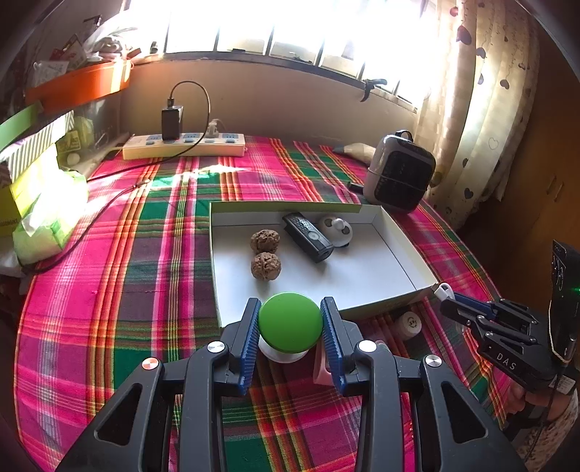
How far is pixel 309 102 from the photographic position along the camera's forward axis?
52.8cm

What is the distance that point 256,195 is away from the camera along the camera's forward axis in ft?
1.044

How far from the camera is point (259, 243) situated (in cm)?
22.0

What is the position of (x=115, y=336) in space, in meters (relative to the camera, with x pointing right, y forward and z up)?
(-0.149, 0.137, -0.076)

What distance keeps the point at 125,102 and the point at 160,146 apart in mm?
265

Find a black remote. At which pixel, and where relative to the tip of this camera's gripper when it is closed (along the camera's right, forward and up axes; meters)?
(307, 236), offset (0.020, 0.112, 0.046)

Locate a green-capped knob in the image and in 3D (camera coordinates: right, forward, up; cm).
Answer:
(290, 323), at (0.0, 10.6, -3.7)

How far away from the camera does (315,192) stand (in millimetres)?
365

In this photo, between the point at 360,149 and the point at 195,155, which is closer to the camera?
the point at 195,155

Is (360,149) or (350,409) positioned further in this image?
(360,149)

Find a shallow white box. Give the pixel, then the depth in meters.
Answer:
(398, 232), 0.280 meters

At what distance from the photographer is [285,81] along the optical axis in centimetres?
47.7

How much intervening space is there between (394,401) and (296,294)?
7.6cm

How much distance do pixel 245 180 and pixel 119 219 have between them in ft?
0.663

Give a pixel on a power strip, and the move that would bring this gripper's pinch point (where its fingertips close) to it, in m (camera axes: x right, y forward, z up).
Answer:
(183, 144), offset (-0.201, 0.224, 0.228)

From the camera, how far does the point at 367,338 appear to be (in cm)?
19.6

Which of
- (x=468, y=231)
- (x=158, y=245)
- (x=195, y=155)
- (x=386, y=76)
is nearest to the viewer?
(x=158, y=245)

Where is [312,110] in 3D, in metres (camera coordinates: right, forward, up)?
(0.064, 0.546, 0.387)

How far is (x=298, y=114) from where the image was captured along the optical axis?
1.799ft

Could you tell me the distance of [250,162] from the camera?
395 mm

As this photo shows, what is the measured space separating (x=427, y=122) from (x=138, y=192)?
0.714 m
